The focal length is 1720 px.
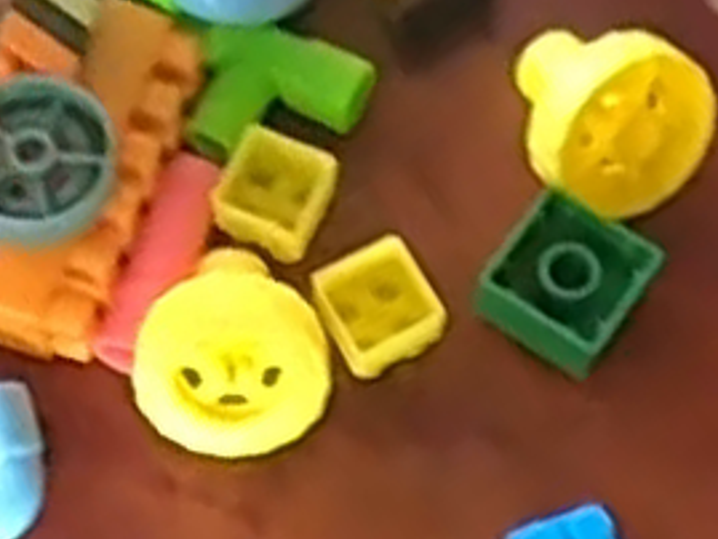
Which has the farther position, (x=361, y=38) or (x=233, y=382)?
(x=361, y=38)

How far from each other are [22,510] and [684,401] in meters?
0.160

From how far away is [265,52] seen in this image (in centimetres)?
43.7

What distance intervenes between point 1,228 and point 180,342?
0.050 m

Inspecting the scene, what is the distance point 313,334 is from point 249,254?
0.119 feet

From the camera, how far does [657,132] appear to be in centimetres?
42.9

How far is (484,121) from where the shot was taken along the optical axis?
0.447 metres

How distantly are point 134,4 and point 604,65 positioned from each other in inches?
4.57

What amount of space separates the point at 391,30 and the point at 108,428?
130 millimetres

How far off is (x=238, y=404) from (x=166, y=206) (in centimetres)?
5.8

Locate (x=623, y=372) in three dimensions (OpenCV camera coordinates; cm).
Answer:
(6.4, 2.5, 42.2)

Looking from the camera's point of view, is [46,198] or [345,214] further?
[345,214]

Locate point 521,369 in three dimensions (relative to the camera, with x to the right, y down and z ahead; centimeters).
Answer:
(3.9, 2.4, 42.3)

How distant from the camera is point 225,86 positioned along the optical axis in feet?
1.432

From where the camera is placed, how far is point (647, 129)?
42.8cm

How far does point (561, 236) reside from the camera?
421mm

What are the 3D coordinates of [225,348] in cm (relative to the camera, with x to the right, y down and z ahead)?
(-3.1, 1.8, 39.7)

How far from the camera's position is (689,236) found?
0.434 meters

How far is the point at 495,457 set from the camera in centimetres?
41.6

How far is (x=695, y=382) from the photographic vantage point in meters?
0.421
